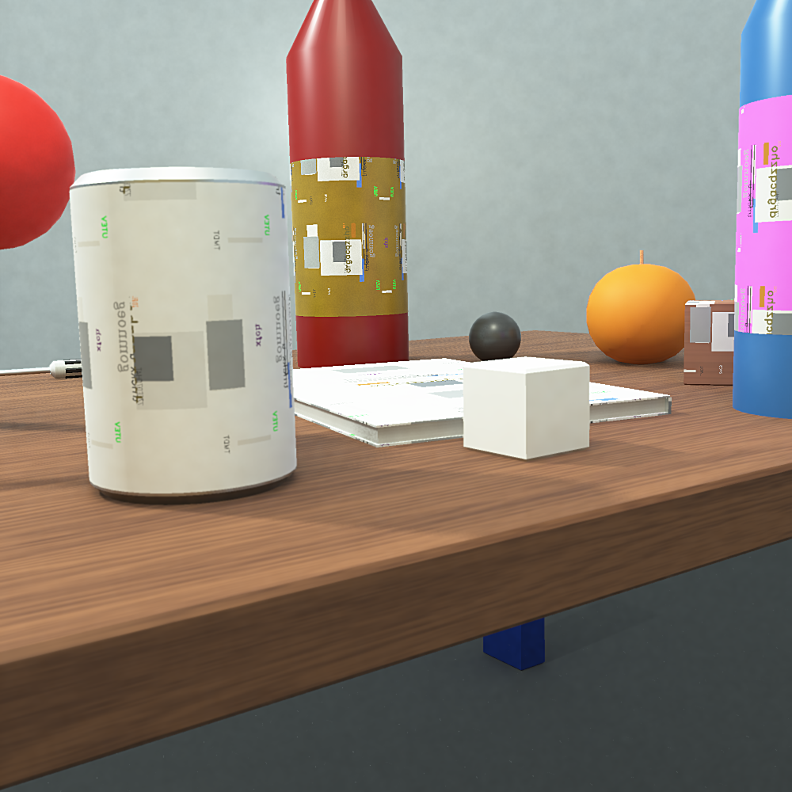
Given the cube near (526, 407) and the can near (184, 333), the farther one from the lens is the cube.
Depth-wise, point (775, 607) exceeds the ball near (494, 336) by 150.0 cm.
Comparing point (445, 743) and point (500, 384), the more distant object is point (445, 743).
